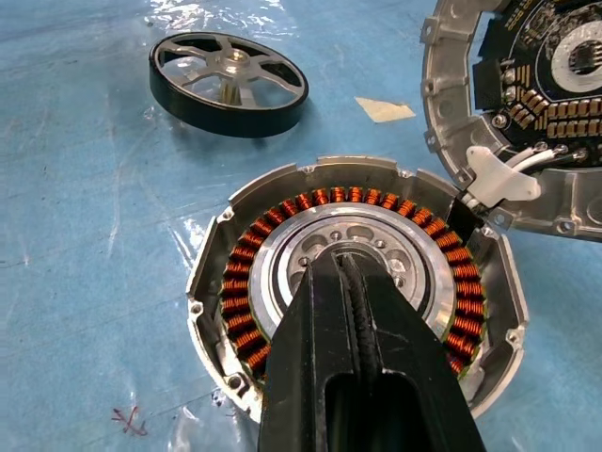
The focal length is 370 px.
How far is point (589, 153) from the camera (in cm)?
9.6
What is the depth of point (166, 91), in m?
0.18
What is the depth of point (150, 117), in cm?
22.0
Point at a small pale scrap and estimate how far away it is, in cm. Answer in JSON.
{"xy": [381, 112], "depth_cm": 22.1}
